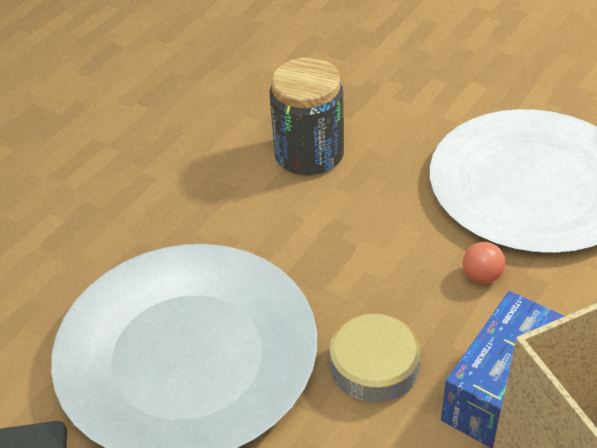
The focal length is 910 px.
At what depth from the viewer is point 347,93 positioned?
118.5cm

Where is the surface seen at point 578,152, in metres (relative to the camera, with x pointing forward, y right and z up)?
(1.077, 0.327, 0.083)

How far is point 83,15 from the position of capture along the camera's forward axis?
4.416 ft

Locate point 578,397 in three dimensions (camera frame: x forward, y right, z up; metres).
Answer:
(0.740, 0.224, -0.139)

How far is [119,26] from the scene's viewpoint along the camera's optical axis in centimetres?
132.1

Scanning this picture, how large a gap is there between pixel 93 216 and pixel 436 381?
1.442ft

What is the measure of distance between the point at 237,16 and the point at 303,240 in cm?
45.8

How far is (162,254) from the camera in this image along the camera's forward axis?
0.97 m

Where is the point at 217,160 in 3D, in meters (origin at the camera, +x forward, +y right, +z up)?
(1.108, -0.099, 0.078)

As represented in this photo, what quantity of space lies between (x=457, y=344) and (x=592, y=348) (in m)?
0.22

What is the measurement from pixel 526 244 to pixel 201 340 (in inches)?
13.98

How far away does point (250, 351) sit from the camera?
2.961ft

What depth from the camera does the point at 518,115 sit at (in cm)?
111.5

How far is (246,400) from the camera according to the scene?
2.821 feet

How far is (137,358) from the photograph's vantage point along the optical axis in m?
0.90

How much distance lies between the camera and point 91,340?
912 millimetres

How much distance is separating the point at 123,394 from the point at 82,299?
0.391ft

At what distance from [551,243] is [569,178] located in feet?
0.38
